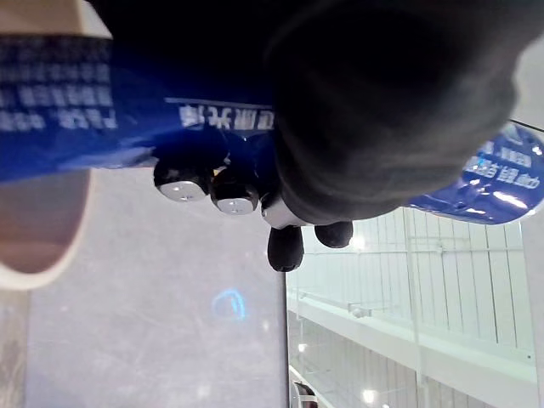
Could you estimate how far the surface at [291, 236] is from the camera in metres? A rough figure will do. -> 0.13 meters.
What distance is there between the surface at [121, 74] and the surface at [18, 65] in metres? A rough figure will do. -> 0.02 meters.
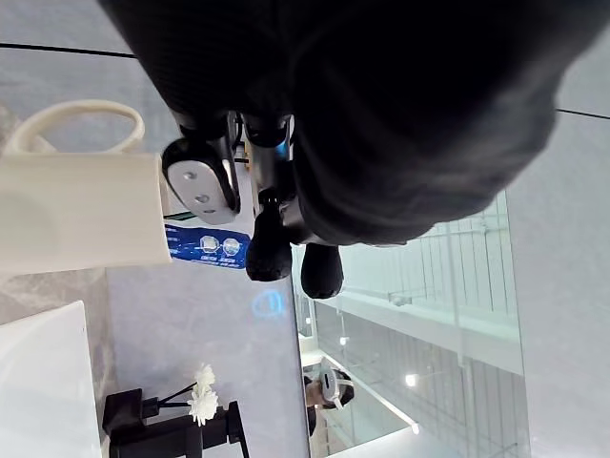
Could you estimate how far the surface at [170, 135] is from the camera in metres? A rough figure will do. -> 0.53 meters.
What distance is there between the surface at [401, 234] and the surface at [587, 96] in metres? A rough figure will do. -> 0.96 meters.
